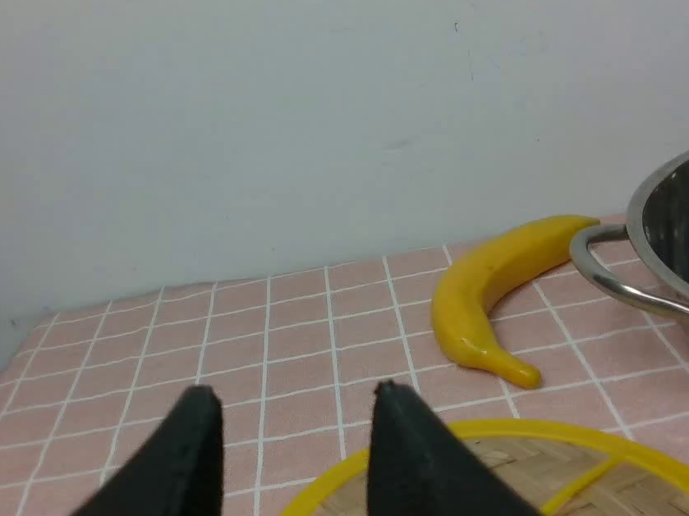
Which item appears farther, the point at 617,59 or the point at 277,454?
the point at 617,59

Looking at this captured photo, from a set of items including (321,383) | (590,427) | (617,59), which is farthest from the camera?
(617,59)

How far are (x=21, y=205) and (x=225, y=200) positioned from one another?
0.152 metres

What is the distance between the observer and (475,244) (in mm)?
577

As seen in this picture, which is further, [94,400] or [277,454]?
[94,400]

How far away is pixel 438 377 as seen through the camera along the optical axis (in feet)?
1.475

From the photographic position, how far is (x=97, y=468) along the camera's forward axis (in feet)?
1.422

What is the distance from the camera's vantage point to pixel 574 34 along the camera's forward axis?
51.7cm

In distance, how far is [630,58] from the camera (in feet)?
1.735

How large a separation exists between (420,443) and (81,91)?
0.470 m

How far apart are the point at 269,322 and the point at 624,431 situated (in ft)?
0.814

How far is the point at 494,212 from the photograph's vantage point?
1.883 ft

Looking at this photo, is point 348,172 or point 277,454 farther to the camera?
point 348,172

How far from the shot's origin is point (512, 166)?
0.558 meters

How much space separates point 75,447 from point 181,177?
20.3cm

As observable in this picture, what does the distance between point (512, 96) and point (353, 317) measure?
7.53 inches

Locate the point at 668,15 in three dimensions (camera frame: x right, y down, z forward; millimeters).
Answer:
(215, -162, 518)

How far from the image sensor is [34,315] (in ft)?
1.906

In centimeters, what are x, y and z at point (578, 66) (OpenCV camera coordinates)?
(16.0, -13.2, 52.8)

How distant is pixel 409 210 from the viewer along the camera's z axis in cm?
56.8

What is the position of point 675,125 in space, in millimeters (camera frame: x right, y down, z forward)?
(235, -95, 555)

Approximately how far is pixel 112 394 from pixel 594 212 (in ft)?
1.242

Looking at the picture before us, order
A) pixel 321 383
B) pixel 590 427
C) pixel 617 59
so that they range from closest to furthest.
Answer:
pixel 590 427
pixel 321 383
pixel 617 59
